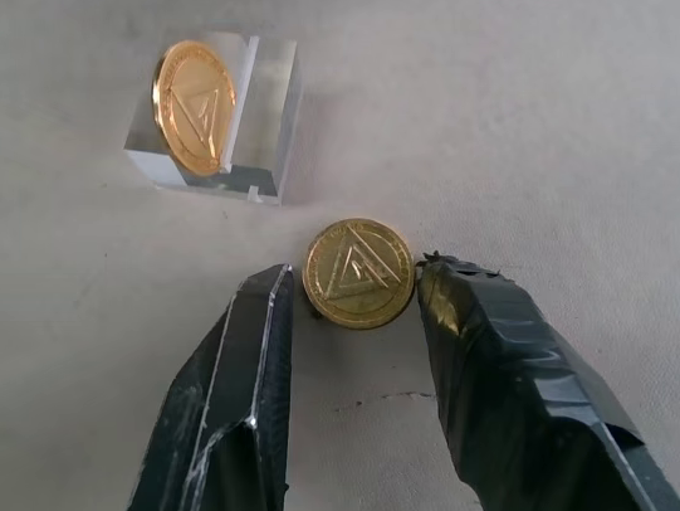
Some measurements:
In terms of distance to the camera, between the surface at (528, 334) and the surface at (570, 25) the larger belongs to the surface at (570, 25).
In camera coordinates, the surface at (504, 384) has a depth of 6.4 centimeters.
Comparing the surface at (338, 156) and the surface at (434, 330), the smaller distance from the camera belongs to the surface at (434, 330).
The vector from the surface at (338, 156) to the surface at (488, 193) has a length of 3.4 centimeters.
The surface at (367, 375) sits 9.9 centimeters from the camera.
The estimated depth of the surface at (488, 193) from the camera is 10.9 centimeters.
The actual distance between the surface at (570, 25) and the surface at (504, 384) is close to 9.6 centimeters.
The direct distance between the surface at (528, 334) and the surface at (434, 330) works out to 1.9 centimeters.
